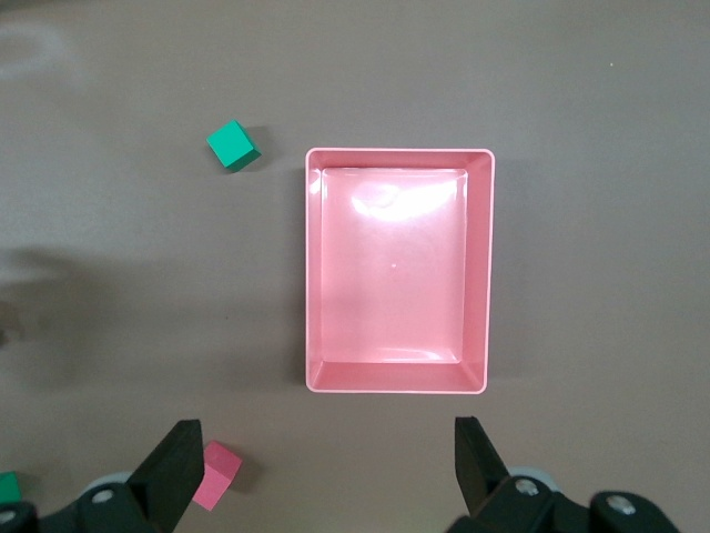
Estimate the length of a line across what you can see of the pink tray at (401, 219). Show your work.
True span ≈ 32.4 cm
Opposite edges: (397, 391), (400, 149)
Span in pixels = √((400 - 397)² + (391 - 149)²) = 242 px
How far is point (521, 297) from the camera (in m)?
0.65
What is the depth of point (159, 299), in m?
0.67
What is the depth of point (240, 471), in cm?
69.2
